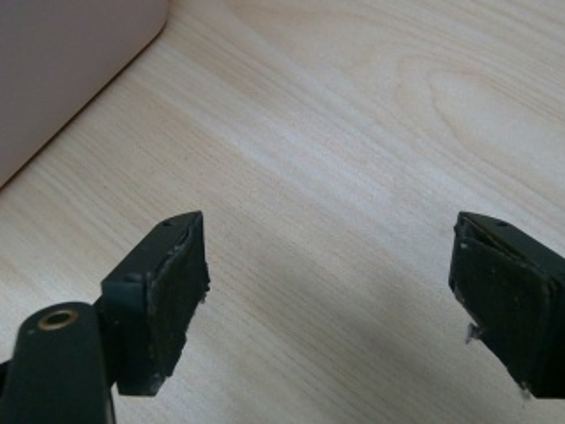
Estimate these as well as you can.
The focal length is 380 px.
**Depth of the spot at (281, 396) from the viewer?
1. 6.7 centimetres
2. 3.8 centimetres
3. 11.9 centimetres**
3

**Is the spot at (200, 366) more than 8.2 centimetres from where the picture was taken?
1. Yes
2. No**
1

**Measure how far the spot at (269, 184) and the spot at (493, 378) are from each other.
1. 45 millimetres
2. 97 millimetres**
2

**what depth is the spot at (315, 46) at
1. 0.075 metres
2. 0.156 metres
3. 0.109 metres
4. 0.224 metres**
2

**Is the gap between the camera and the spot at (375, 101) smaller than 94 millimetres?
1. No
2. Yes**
1

